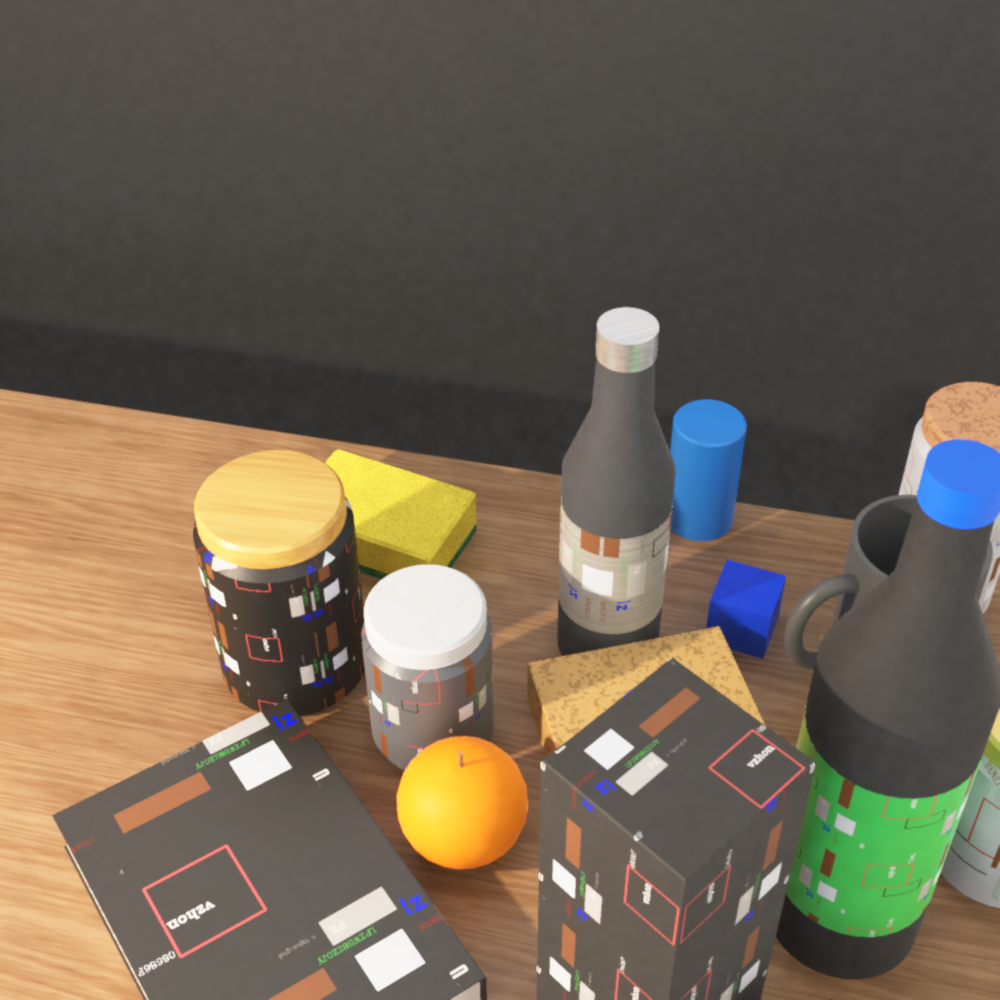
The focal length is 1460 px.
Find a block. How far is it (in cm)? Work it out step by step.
Location: (746, 607)
Edge pixels: (732, 649), (756, 568)
Span in the image = sqrt((756 - 732)^2 + (649 - 568)^2) = 84 px
True span: about 4.9 cm
Depth = focal length * true span / span in the image = 1460 * 4.9 / 84 = 85.2 cm
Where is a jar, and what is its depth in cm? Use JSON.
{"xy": [281, 580], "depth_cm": 74.3}
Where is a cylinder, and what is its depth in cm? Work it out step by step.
Location: (706, 468)
Edge pixels: (698, 540), (712, 400)
Span in the image = sqrt((712 - 698)^2 + (540 - 400)^2) = 141 px
True span: about 9.1 cm
Depth = focal length * true span / span in the image = 1460 * 9.1 / 141 = 94.2 cm
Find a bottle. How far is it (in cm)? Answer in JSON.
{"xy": [897, 731], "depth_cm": 57.8}
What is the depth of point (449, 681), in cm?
73.8
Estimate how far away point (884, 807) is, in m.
0.61
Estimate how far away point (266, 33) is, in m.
1.16
